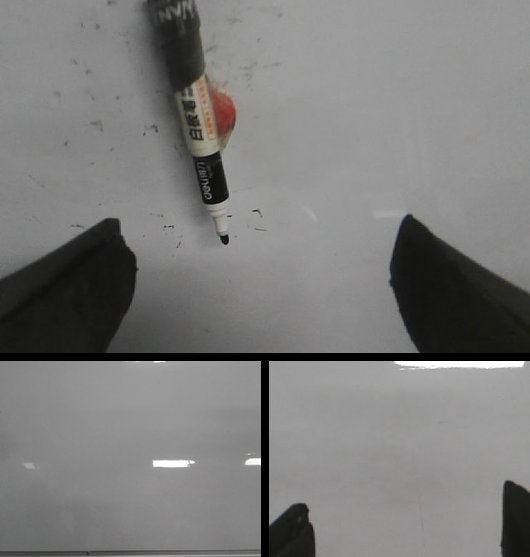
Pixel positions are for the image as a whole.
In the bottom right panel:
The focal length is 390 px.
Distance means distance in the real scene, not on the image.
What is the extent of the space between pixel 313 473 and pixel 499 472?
17.2 cm

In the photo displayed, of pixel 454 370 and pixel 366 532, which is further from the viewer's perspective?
pixel 366 532

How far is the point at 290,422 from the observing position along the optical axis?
0.36m

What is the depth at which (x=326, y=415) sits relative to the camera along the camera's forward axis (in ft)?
1.16

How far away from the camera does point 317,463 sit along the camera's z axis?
0.36 metres

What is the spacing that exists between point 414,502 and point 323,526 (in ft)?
0.30

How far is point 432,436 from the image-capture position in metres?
0.35

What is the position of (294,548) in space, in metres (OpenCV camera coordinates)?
(-0.026, 0.022, 0.100)

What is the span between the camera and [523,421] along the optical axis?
344 millimetres

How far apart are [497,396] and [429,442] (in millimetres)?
73

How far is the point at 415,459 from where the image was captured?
35.8 cm

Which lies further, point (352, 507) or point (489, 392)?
point (352, 507)

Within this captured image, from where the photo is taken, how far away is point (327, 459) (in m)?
0.36

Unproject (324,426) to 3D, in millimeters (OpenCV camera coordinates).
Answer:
(-69, -30, 356)

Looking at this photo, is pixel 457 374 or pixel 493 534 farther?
pixel 493 534

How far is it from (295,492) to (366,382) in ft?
0.41

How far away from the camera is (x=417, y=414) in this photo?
13.69 inches
